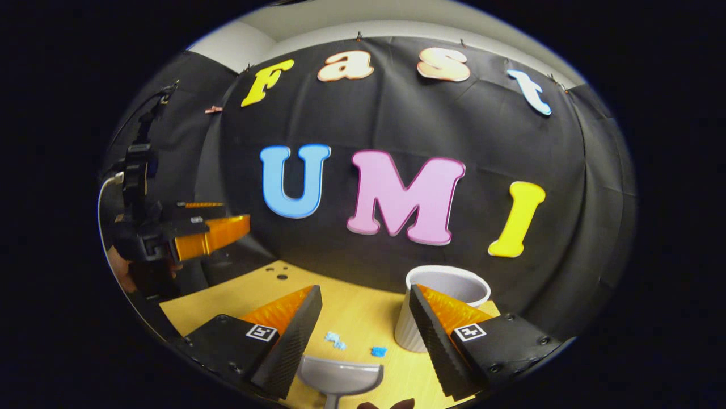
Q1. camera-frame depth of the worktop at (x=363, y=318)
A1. 0.515 metres.

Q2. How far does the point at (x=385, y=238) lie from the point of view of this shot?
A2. 0.648 metres.

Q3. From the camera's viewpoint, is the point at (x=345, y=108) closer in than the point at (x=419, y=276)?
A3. No.

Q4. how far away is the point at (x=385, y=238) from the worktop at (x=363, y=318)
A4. 0.342 metres.

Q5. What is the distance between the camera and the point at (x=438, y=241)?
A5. 0.587 metres.

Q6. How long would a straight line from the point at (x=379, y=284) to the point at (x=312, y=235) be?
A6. 0.372 metres.

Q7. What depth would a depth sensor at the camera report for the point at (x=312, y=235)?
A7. 0.749 metres.

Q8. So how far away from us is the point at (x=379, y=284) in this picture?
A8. 0.701 metres.

